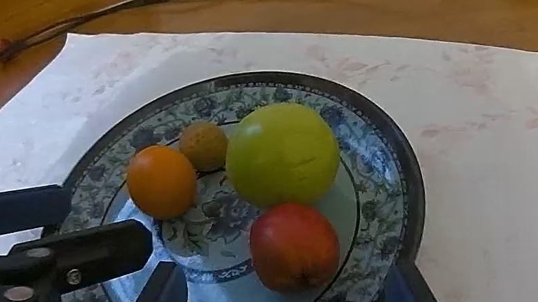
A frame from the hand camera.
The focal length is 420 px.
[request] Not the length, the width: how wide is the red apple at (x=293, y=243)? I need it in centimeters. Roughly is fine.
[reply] 3 cm.
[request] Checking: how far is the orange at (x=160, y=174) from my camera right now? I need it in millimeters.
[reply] 176 mm.
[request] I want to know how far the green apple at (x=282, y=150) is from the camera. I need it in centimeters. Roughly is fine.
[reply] 16 cm.
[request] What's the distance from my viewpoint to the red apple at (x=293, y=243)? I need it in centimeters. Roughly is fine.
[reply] 14 cm.
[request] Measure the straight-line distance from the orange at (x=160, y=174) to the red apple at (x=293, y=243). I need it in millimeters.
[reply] 71 mm.
